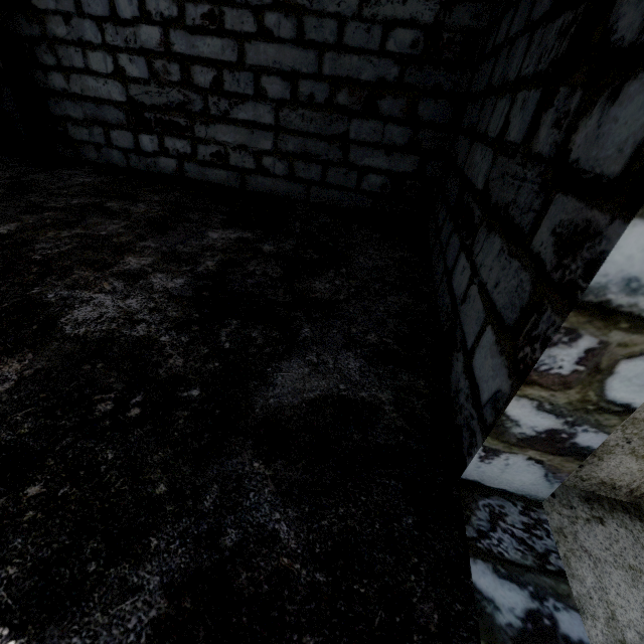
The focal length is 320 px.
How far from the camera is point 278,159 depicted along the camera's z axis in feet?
12.7

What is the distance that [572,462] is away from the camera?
1049 millimetres

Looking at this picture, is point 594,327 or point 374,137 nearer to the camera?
point 594,327

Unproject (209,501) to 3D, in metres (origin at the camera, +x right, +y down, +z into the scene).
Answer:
(-0.36, 0.58, 1.05)

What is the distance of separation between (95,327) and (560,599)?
2.16m

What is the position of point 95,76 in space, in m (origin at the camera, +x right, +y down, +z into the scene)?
(-2.71, -2.92, 3.84)

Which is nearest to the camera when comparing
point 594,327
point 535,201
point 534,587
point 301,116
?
point 594,327

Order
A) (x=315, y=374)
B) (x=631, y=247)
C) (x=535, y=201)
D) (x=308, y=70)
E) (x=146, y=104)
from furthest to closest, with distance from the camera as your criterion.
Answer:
1. (x=146, y=104)
2. (x=308, y=70)
3. (x=315, y=374)
4. (x=535, y=201)
5. (x=631, y=247)

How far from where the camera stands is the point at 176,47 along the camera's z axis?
350 cm

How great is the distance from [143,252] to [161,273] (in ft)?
1.29

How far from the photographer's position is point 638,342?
0.79m

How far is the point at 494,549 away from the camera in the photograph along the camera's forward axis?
1.03 metres

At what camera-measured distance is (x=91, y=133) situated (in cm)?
422

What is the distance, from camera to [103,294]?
1.93 metres

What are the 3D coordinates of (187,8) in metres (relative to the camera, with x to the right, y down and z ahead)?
(-1.38, -3.21, 3.30)

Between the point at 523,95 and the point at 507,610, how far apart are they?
2.00 m

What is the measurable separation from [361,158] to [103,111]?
3309 mm

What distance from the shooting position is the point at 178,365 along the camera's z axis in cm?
152

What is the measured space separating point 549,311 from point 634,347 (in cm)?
20

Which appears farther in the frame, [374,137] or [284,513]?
[374,137]

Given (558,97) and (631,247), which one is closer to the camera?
(631,247)

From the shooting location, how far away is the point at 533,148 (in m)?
1.24

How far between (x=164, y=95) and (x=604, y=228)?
4.63 m
